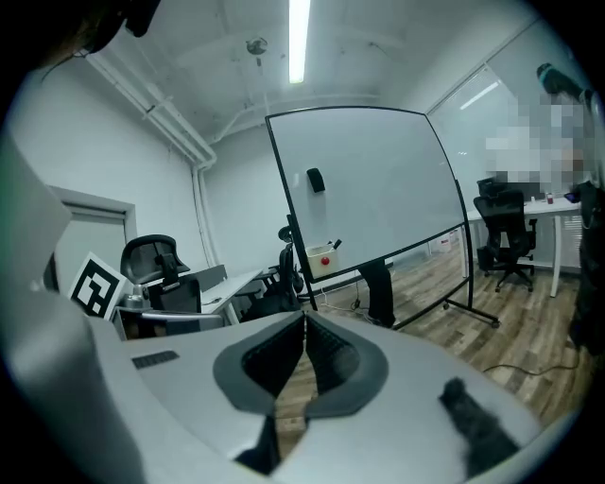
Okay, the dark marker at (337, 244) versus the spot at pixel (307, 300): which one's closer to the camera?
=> The dark marker at (337, 244) is closer to the camera.
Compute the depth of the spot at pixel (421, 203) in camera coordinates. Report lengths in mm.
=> It's roughly 670mm from the lens.
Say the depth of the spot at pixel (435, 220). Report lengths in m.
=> Roughly 0.68m from the viewpoint.
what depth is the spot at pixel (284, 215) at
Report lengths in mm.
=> It's 2391mm away.
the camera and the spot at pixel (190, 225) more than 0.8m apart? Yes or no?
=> yes
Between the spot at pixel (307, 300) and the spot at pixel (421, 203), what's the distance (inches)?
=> It comes to 84in.
